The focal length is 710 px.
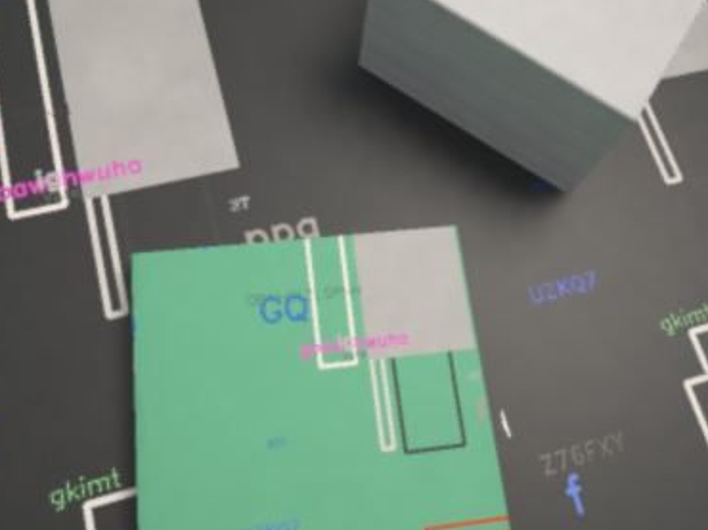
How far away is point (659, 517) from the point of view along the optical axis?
277 mm

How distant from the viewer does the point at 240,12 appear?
33.4 centimetres

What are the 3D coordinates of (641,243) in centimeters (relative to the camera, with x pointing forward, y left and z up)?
(31.3, -12.8, 0.9)

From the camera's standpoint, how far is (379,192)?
311 mm

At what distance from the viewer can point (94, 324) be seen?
0.284 meters

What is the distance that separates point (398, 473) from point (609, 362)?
0.336ft

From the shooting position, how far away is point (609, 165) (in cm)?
32.4

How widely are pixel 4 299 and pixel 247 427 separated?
111 millimetres

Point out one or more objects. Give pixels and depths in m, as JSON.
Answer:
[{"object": "book", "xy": [316, 433], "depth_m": 0.265}, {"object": "box", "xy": [548, 8], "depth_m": 0.266}]

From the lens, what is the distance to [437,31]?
0.277m

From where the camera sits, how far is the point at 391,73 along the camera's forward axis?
320mm

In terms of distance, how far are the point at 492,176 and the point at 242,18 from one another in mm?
139

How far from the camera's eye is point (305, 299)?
280 millimetres

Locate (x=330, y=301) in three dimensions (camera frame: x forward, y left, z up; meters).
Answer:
(0.281, 0.009, -0.014)
